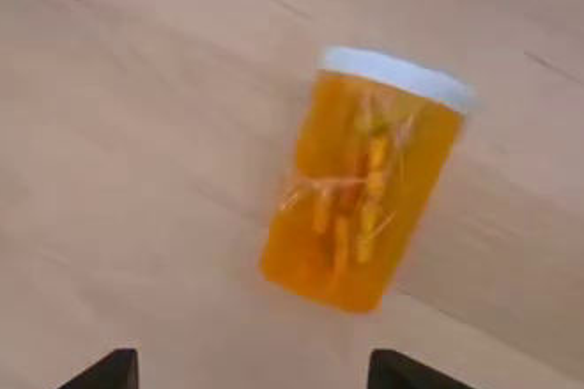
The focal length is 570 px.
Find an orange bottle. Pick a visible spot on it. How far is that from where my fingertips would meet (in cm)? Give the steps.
Where the fingertips would meet: pixel (267, 371), depth ≈ 10.9 cm
Orange bottle: pixel (363, 177), depth ≈ 15.5 cm
Ahead = object depth − fingertip depth = 15.5 − 10.9 = 4.6 cm
Right of the fingertips ≈ 3.1 cm
Down from the fingertips ≈ -4.5 cm
Straight-line distance = √(ahead² + right² + down²) = √(4.6² + 3.1² + (-4.5)²) = 7.1 cm
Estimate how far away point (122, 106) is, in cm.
19.9
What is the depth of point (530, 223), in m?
0.183
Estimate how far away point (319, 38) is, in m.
0.184
